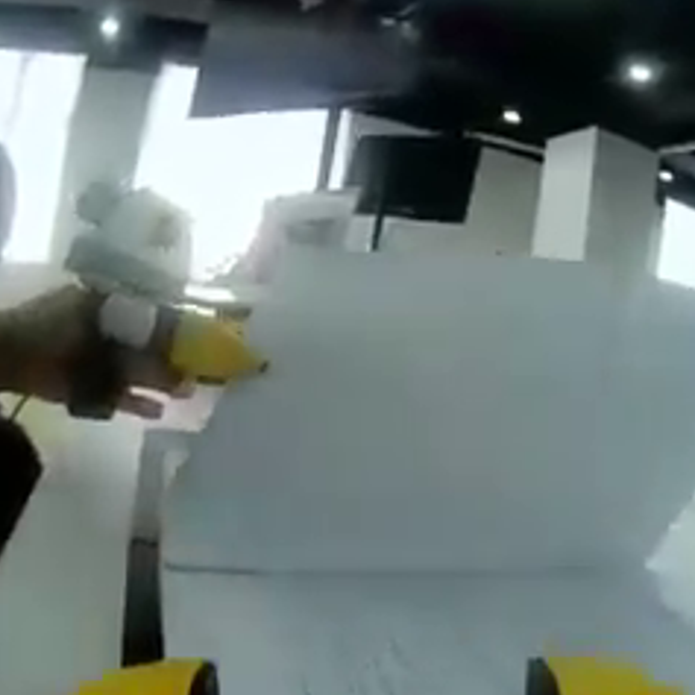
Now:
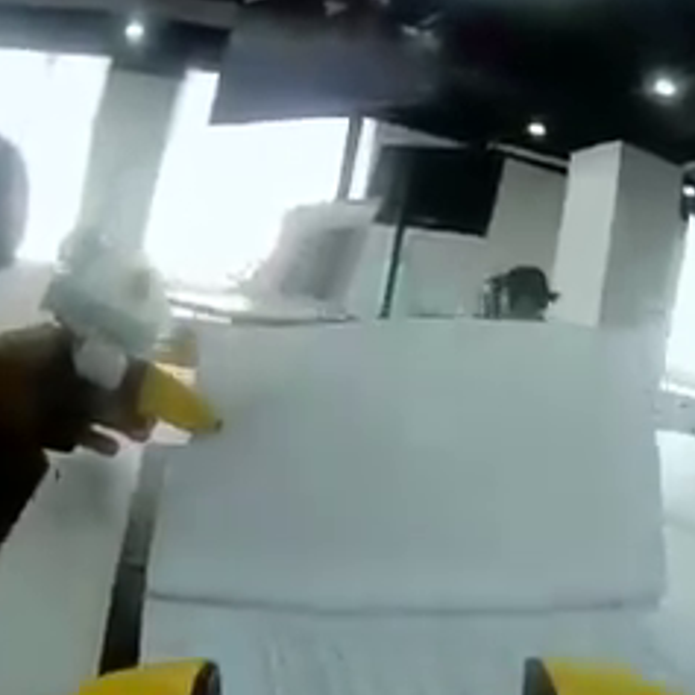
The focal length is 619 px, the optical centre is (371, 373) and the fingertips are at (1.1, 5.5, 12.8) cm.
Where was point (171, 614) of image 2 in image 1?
[188, 584]
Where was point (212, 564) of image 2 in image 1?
[228, 534]
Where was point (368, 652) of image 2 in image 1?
[385, 610]
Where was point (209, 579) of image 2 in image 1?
[225, 550]
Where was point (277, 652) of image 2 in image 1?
[294, 614]
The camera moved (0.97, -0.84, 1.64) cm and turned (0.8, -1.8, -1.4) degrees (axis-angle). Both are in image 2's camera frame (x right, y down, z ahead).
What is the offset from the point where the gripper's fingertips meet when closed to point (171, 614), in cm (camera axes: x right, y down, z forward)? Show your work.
Match in image 1: (188, 584)
Lens distortion: too large to triangulate
Depth by eye ≈ 24.8 cm
Right of the camera ≈ -8.8 cm
Down from the camera ≈ 10.6 cm
From the fingertips = (right, down, depth) − fingertips = (-8.8, 10.6, 24.8) − (1.1, 5.5, 12.8) = (-9.9, 5.1, 12.0) cm
Between the fingers? no
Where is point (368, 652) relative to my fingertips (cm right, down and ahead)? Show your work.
Match in image 1: (385, 610)
Lens distortion: too large to triangulate
Depth by eye ≈ 25.0 cm
Right of the camera ≈ -0.1 cm
Down from the camera ≈ 12.1 cm
From the fingertips = (right, down, depth) − fingertips = (-0.1, 12.1, 25.0) − (1.1, 5.5, 12.8) = (-1.2, 6.6, 12.2) cm
Between the fingers? no
